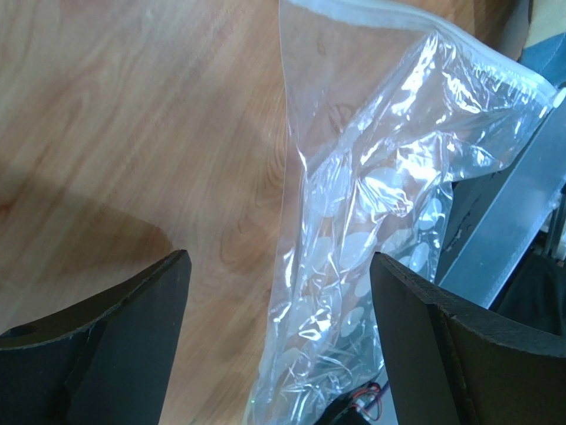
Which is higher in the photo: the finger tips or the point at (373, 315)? The finger tips.
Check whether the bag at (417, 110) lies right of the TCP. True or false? True.
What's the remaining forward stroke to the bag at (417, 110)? Roughly 104 millimetres.
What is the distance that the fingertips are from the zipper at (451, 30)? Roughly 140 millimetres.
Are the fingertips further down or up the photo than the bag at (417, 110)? Down.
